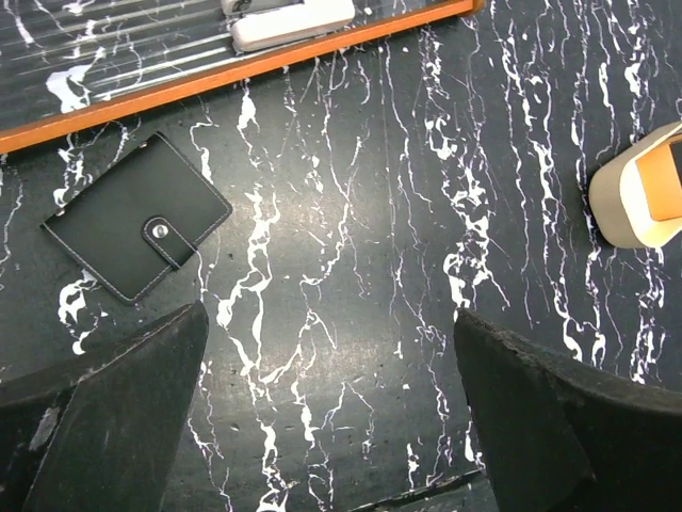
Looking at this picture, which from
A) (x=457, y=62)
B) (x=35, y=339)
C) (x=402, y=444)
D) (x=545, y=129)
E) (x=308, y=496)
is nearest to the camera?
(x=35, y=339)

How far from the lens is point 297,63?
1.163 feet

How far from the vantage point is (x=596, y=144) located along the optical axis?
0.480 meters

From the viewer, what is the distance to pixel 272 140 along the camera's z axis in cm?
34.5

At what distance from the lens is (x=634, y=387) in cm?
7.8

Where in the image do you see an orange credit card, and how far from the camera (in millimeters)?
(663, 185), 485 millimeters

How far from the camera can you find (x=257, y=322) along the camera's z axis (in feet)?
1.101

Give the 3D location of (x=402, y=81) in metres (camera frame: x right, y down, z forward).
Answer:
(0.065, -0.166, 0.390)

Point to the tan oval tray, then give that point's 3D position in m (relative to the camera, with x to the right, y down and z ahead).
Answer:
(613, 196), at (0.298, -0.066, 0.439)

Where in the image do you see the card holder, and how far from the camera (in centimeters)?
(136, 228), 29.2 centimeters

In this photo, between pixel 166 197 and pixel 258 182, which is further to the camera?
pixel 258 182

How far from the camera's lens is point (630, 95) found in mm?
505

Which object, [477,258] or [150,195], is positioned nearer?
[150,195]

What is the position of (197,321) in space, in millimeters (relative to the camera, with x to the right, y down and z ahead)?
(-46, 21, 141)

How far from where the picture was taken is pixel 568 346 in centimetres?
45.6

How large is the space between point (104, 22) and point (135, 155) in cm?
10.3

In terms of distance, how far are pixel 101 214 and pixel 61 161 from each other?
5.0 cm

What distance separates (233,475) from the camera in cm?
32.6

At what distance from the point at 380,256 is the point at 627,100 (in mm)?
389

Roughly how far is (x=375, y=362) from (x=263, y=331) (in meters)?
0.105
